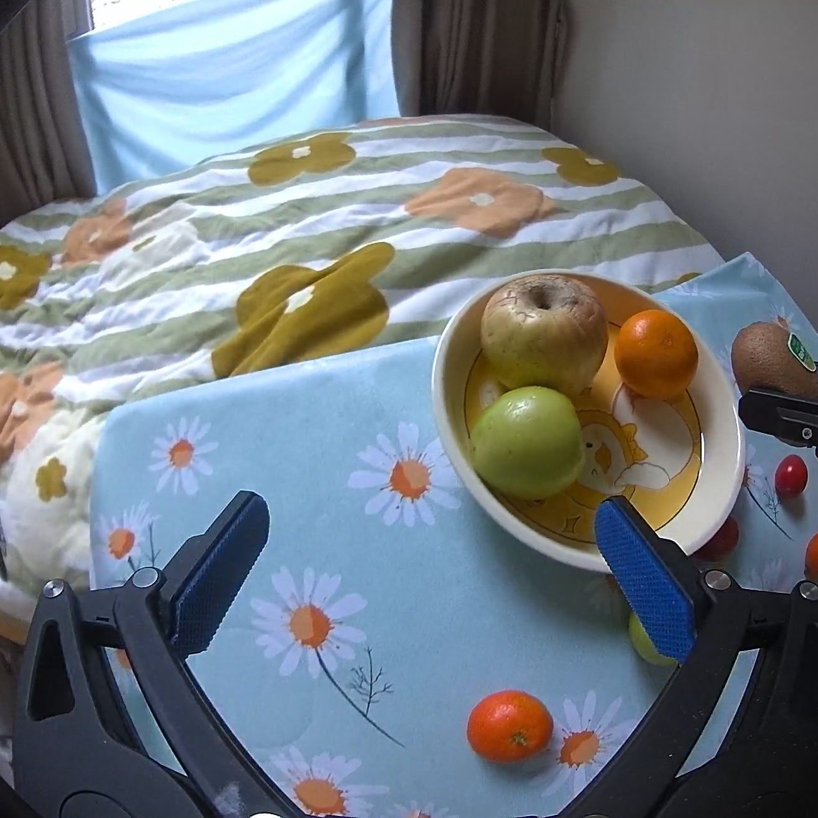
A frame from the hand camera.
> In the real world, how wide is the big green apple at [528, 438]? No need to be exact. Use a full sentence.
The big green apple at [528, 438] measures 2 inches across.
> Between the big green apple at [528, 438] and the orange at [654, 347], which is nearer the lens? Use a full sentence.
Of the orange at [654, 347] and the big green apple at [528, 438], the lower depth value goes to the big green apple.
